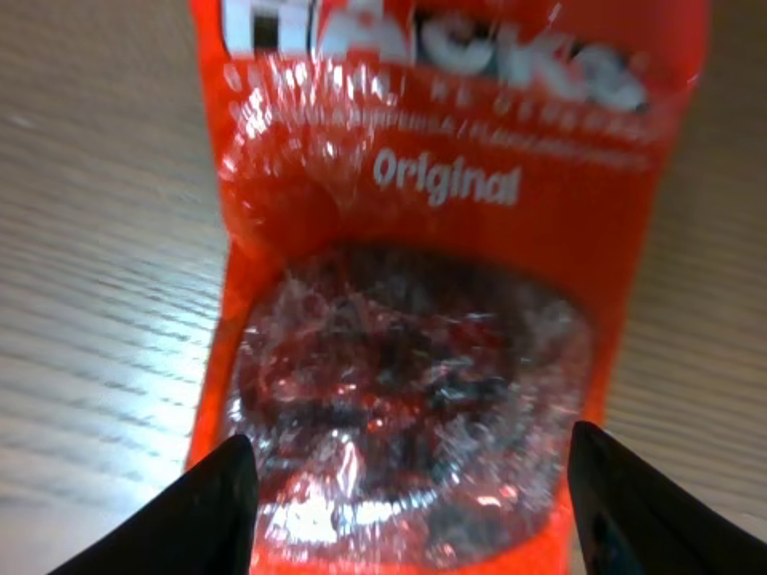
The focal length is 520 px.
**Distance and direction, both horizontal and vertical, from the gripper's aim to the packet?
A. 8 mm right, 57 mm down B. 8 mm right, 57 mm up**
B

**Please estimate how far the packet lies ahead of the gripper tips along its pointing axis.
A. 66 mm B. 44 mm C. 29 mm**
C

